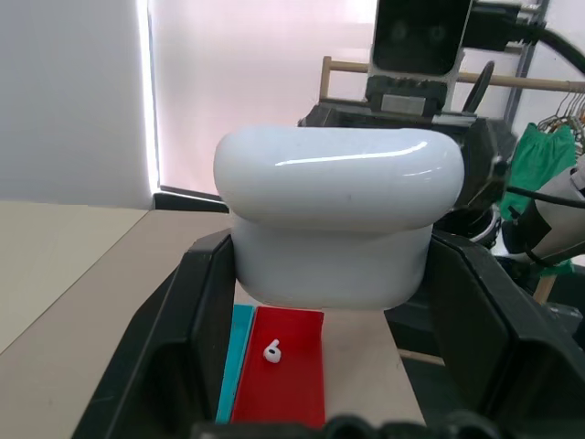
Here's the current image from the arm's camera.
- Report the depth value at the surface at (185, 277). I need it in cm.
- 7.4 centimeters
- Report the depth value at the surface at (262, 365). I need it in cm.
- 34.0 centimeters
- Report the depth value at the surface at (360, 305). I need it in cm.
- 9.3 centimeters
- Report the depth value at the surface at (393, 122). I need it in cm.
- 15.7 centimeters
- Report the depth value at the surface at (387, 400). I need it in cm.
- 31.3 centimeters
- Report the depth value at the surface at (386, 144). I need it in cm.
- 7.6 centimeters
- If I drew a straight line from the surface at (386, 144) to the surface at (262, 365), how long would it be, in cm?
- 30.9 centimeters
